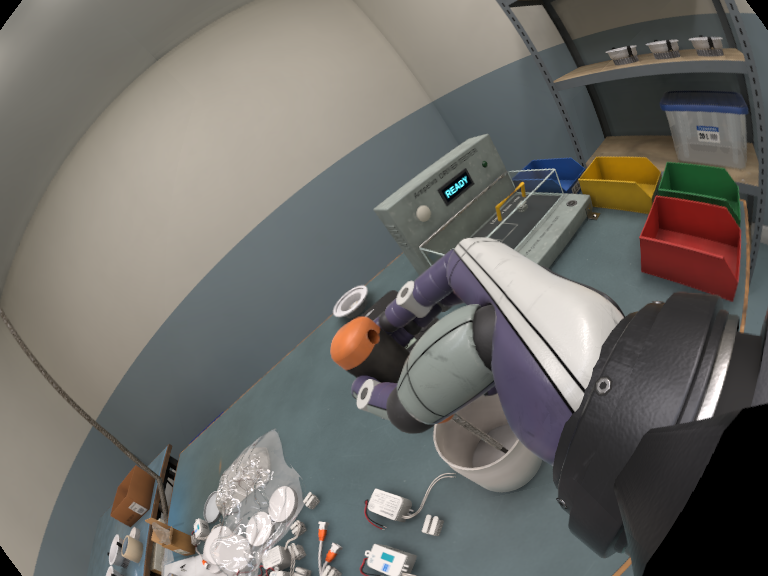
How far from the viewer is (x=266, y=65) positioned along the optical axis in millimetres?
1489

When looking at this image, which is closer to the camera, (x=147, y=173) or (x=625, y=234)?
(x=625, y=234)

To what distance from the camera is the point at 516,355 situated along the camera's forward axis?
0.061m

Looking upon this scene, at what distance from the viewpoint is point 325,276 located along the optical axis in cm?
213.0

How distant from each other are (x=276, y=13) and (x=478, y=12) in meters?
1.571

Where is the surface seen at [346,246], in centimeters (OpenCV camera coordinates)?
(-29.1, -32.2, 213.1)

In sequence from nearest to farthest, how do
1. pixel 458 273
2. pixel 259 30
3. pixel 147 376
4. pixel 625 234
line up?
1. pixel 458 273
2. pixel 625 234
3. pixel 259 30
4. pixel 147 376

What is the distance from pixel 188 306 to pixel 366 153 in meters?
1.813

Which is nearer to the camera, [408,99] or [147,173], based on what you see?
[147,173]

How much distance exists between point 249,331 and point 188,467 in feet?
4.882

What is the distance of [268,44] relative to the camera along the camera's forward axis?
1.428 m

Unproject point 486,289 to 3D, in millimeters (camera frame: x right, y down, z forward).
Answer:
(34, 0, 87)

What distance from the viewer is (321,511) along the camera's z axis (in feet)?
1.028

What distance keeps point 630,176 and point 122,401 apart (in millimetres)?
3472

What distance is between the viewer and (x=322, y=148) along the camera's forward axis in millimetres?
1854

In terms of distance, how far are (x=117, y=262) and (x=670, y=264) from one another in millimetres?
2706

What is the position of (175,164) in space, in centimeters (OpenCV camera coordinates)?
(-149.0, -88.2, 146.2)

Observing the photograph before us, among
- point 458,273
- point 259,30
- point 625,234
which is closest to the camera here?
point 458,273

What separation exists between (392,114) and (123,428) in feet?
12.811

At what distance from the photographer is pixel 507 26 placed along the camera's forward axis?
3.225ft

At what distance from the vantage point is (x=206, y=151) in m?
1.534

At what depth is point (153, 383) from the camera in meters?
1.743

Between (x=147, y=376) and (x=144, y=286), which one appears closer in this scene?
(x=144, y=286)
